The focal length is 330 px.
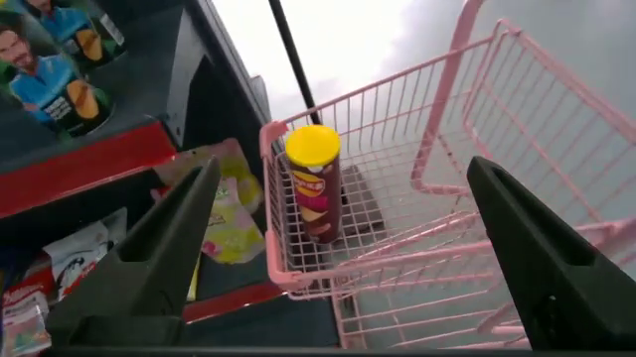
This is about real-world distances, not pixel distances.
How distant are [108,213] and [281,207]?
0.556 m

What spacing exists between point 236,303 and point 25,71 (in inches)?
20.90

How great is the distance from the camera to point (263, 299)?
66.4 cm

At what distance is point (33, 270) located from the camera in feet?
2.558

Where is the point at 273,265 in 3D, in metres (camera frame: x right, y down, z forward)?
(-0.052, 0.112, 0.419)

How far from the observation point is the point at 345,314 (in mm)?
986

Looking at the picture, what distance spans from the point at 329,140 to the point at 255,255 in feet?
1.216

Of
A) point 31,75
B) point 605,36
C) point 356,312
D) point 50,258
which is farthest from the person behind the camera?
point 605,36

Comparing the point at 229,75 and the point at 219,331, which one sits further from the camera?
the point at 219,331

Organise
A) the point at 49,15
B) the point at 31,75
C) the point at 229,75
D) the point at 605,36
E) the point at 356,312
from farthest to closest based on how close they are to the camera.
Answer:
1. the point at 605,36
2. the point at 356,312
3. the point at 229,75
4. the point at 49,15
5. the point at 31,75

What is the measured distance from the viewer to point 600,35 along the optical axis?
5.460ft

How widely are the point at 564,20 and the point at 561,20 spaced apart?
0.044 feet

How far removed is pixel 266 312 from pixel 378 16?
74.46 inches

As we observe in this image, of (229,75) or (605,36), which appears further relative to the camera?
(605,36)

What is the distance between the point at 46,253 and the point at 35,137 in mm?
627

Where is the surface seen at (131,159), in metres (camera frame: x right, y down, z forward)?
(-0.184, -0.019, 0.331)

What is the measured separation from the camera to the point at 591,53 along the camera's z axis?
162.0 cm

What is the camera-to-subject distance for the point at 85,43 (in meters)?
0.406

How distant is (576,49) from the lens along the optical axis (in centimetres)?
165.4

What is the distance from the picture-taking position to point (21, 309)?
0.712m

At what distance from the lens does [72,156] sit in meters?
0.325

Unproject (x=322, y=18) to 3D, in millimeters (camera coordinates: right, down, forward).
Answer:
(55, -1047, 2137)
